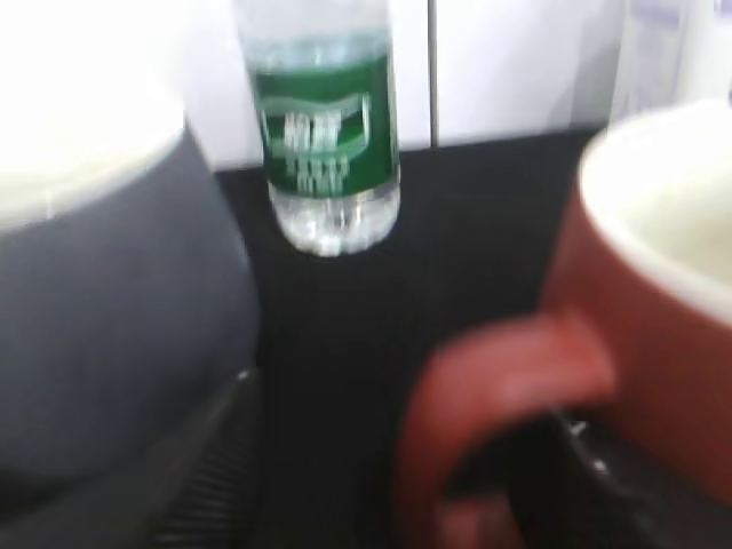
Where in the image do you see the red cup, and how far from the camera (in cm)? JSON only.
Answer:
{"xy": [675, 343], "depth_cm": 8.4}

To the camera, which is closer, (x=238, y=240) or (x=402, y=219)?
(x=238, y=240)

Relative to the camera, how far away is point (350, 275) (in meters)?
0.23

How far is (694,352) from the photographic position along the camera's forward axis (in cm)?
8.2

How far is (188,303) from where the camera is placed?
146mm

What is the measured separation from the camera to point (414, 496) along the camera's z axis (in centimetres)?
10.5

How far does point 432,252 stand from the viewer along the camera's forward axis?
23.4 cm

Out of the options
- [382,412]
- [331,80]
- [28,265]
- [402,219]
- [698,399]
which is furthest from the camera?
[402,219]

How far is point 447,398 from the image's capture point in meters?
0.10

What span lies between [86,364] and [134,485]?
0.07 meters

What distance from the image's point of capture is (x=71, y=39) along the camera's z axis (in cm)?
28.2

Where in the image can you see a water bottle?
(326, 126)

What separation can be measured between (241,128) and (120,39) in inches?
2.80

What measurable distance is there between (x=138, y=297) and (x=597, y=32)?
268mm

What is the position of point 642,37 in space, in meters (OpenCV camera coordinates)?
(0.117, -0.093, 0.241)

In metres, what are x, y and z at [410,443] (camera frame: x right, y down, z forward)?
(0.008, 0.034, 0.103)

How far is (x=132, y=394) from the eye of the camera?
0.466 ft

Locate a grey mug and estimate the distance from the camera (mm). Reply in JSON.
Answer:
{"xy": [103, 286], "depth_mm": 128}

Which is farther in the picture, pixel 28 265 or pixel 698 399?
pixel 28 265

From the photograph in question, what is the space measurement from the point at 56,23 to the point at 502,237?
238 mm
